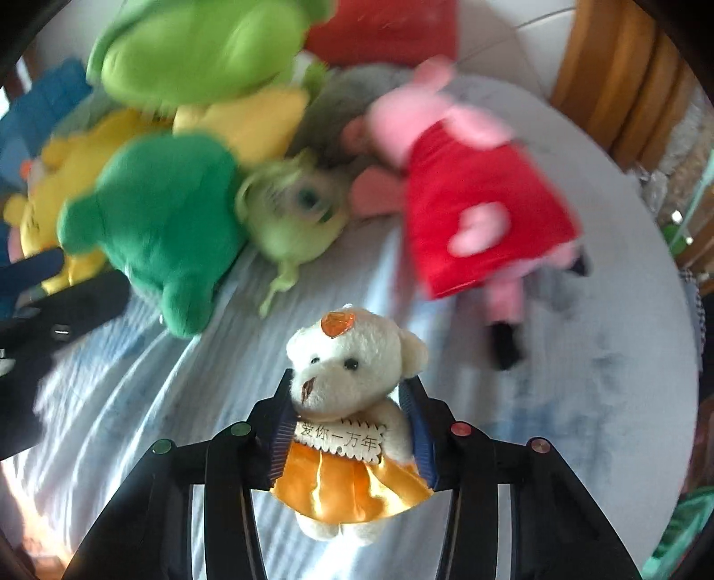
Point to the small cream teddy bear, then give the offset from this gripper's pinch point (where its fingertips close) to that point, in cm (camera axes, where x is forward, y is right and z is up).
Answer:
(352, 370), offset (-3.1, -0.1, 1.3)

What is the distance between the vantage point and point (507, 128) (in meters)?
0.29

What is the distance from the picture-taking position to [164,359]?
17.0 cm

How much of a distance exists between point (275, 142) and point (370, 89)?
0.377ft

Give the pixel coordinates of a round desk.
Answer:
(602, 401)

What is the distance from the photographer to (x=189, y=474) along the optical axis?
60mm

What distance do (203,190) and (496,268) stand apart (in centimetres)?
17.5

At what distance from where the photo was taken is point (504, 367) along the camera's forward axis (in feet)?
0.52

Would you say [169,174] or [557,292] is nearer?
[169,174]

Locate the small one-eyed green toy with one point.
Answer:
(294,214)

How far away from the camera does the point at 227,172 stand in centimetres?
14.8

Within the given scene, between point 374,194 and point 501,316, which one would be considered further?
point 374,194

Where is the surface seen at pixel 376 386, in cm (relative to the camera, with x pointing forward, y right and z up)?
(9.8, 0.9, -3.0)

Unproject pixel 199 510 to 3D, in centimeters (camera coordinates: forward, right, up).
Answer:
(12.9, -10.6, -14.3)

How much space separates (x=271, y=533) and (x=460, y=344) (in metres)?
0.17

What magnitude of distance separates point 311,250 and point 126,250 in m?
0.12

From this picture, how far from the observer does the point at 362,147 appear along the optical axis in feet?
0.72

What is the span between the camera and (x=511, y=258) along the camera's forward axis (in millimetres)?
123

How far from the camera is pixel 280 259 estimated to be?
0.18 metres

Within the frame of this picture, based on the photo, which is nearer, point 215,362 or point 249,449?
point 249,449
